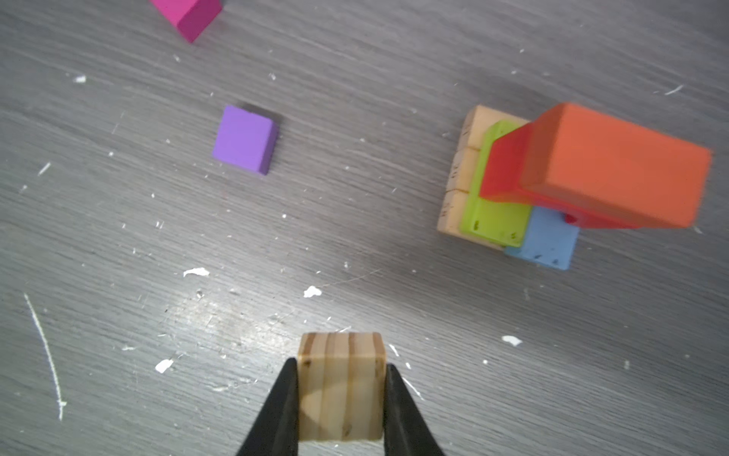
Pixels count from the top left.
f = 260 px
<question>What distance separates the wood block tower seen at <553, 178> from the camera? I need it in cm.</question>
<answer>9.2 centimetres</answer>
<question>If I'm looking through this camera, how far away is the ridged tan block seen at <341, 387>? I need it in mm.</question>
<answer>80 millimetres</answer>
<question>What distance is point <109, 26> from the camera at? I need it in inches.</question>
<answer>6.2 inches</answer>
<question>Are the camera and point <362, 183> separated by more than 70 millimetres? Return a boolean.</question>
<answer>true</answer>
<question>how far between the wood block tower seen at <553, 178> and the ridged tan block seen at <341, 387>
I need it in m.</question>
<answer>0.100 metres</answer>
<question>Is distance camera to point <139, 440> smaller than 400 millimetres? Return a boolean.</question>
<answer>true</answer>
